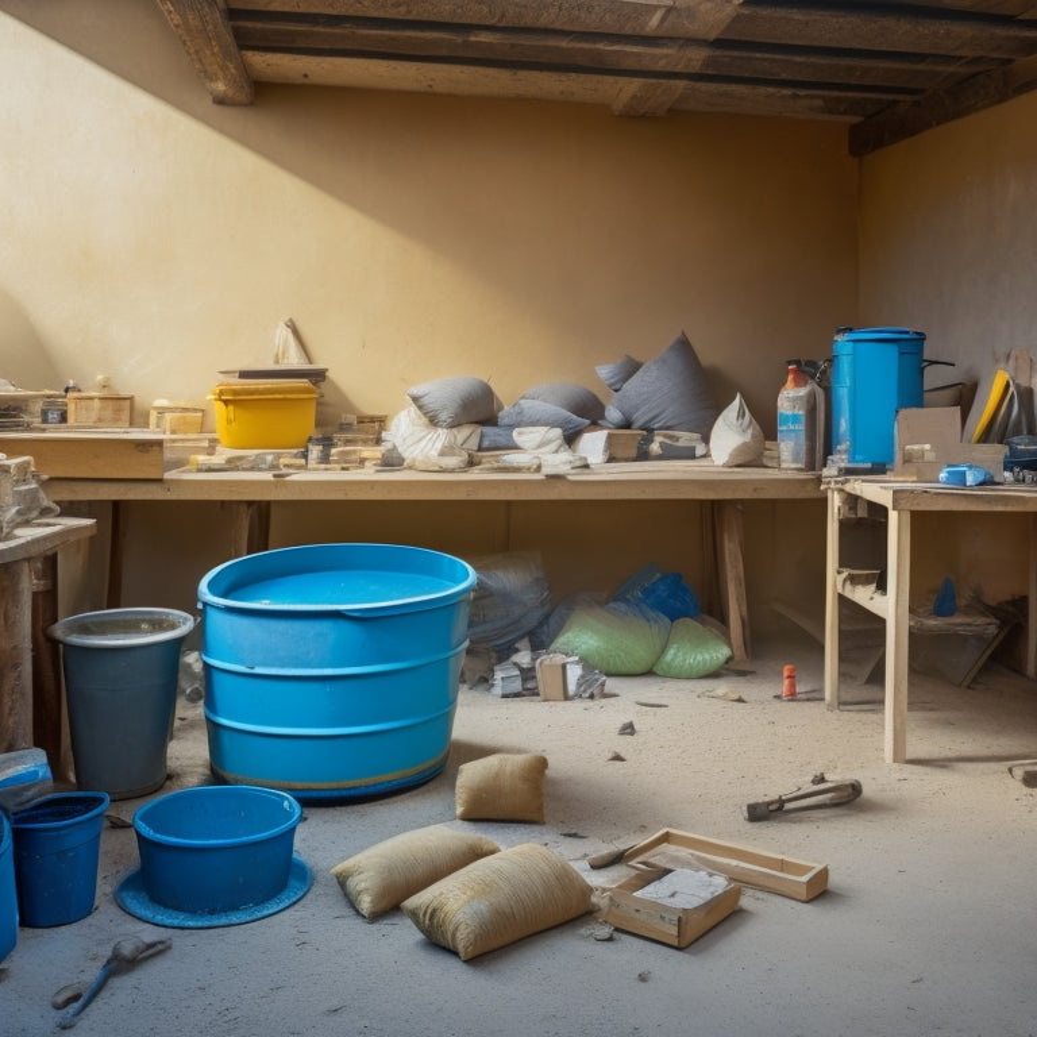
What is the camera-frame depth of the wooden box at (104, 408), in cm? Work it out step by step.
Opposite edges: (66, 410), (133, 410)
Actual span parallel to the image plane ≈ 30.2 cm
Span in the image = 133 − 66 = 67 px
Focal length ≈ 1140 px
Depth = focal length × actual span ÷ span in the image = 1140 × 30.2 ÷ 67 = 513.9 cm
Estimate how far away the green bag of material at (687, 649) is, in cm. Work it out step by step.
Opposite edges: (659, 658), (732, 657)
Actual span parallel to the image plane ≈ 31.9 cm
Span in the image = √((732 − 659)² + (658 − 657)²) = 73 px
Depth = focal length × actual span ÷ span in the image = 1140 × 31.9 ÷ 73 = 498.2 cm
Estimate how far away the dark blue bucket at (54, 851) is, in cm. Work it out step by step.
Opposite edges: (58, 793), (58, 927)
Actual span parallel to the image plane ≈ 30.7 cm
Span in the image = 927 − 793 = 134 px
Depth = focal length × actual span ÷ span in the image = 1140 × 30.7 ÷ 134 = 261.2 cm
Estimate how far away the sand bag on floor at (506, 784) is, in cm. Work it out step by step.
Opposite edges: (454, 788), (544, 788)
Actual span parallel to the image plane ≈ 25.4 cm
Span in the image = 544 − 454 = 90 px
Depth = focal length × actual span ÷ span in the image = 1140 × 25.4 ÷ 90 = 321.7 cm
